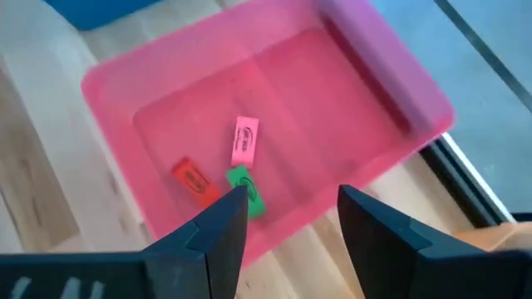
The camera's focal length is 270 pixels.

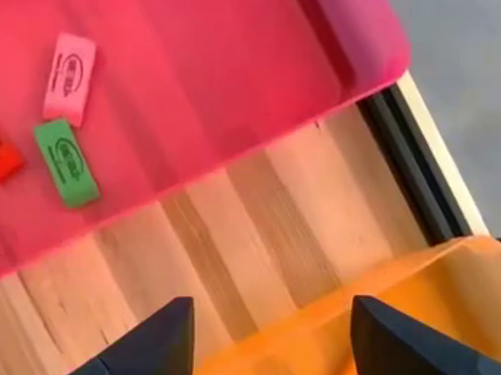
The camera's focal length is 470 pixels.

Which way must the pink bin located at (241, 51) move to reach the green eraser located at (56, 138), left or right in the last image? left
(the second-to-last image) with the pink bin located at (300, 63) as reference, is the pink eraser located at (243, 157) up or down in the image down
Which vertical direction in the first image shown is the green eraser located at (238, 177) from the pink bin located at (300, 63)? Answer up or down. down
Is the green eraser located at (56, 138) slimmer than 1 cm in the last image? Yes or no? No
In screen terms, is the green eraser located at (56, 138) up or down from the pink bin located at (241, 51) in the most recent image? down
